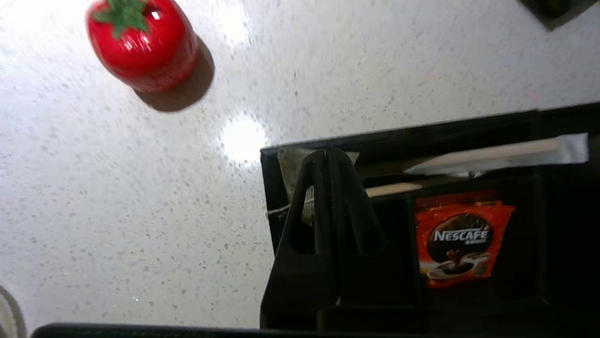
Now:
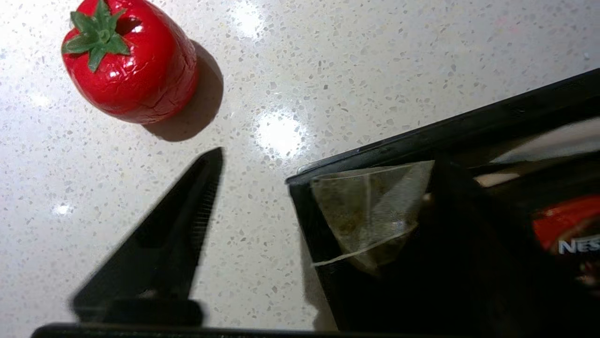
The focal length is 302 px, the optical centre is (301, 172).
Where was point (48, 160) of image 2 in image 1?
[37, 106]
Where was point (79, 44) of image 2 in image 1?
[106, 14]
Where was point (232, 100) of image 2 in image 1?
[219, 88]
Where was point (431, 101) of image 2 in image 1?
[372, 120]
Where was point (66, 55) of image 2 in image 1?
[93, 21]
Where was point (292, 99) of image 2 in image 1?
[268, 97]
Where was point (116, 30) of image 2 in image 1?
[140, 10]
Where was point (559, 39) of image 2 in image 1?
[464, 95]
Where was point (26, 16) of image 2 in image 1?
out of view
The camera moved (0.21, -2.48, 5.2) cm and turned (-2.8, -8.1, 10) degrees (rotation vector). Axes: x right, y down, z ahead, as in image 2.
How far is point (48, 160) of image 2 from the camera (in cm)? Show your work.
Same point in image 1: (37, 106)
Lens distortion: small
With the camera's turn undone = (37, 106) rotated by (2.8, 8.1, -10) degrees = (95, 137)
Disparity in x = 95 - 48 = 47 px
Pixels from centre = 95 - 301 = -206 px
Depth = (focal length * move right - pixels from centre * move ahead) / disparity = (302 * 0.21 - (-206) * 5.2) / 47 = (63.42 - (-1071.2)) / 47 = 1134.62 / 47 = 24.1 cm
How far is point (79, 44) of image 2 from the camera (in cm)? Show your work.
Same point in image 1: (106, 14)
Lens distortion: small
With the camera's turn undone = (106, 14) rotated by (2.8, 8.1, -10) degrees = (135, 40)
Disparity in x = 135 - 79 = 56 px
Pixels from centre = 135 - 301 = -166 px
Depth = (focal length * move right - pixels from centre * move ahead) / disparity = (302 * 0.21 - (-166) * 5.2) / 56 = (63.42 - (-863.2)) / 56 = 926.62 / 56 = 16.5 cm
